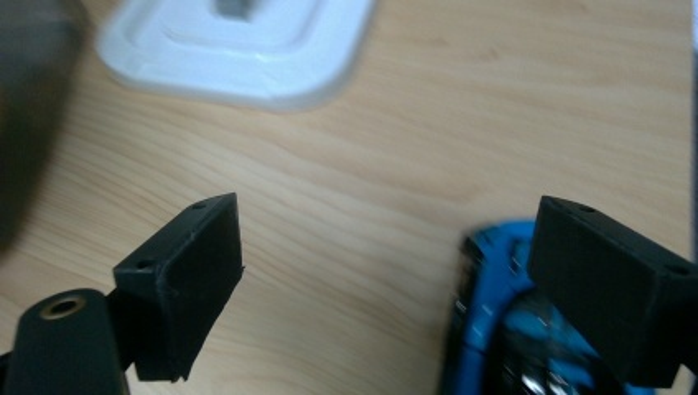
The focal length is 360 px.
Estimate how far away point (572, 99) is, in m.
0.202
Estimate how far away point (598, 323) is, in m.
0.075
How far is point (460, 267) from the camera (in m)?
0.161
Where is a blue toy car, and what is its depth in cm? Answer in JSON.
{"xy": [517, 351], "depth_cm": 12.0}
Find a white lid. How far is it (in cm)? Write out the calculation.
Pixel: (267, 60)
Edge pixels: (101, 55), (354, 55)
Size in pixels = 354 - 101 = 253 px
True size: about 16.1 cm
Depth = focal length * true size / size in pixels = 360 * 16.1 / 253 = 22.9 cm
